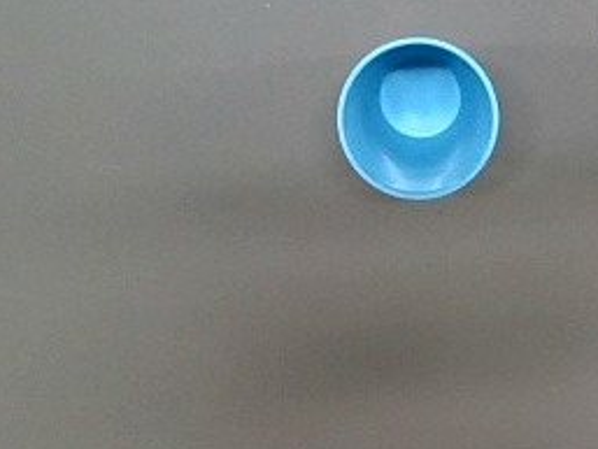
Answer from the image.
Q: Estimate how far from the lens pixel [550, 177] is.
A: 533 mm or so.
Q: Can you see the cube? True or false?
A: False.
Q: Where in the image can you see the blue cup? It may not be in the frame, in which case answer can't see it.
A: [419, 122]
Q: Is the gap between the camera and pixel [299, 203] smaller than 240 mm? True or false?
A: False.
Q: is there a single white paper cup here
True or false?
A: False.
